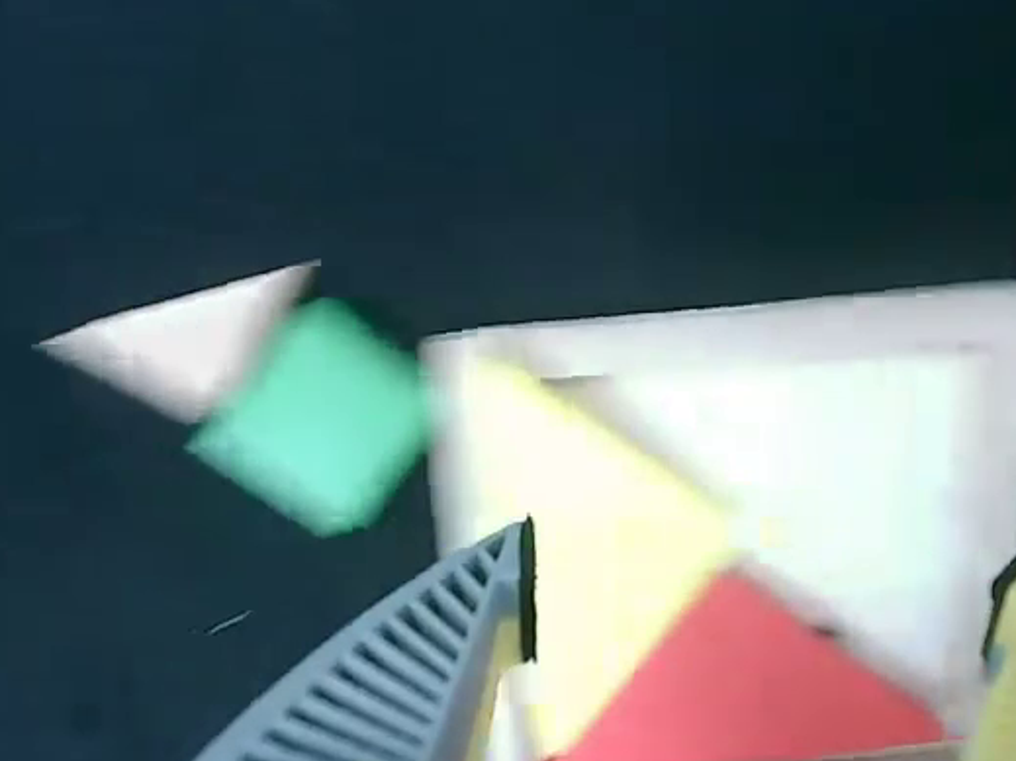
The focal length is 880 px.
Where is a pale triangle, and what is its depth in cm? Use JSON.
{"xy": [173, 335], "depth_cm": 19.4}
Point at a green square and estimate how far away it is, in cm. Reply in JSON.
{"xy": [322, 413], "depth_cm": 19.6}
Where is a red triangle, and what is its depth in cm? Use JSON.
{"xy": [742, 689], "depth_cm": 21.6}
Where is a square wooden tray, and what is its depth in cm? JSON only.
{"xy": [760, 315], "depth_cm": 19.4}
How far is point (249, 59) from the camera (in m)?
0.180
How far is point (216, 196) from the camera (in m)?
0.187
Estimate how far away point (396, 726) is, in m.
0.089
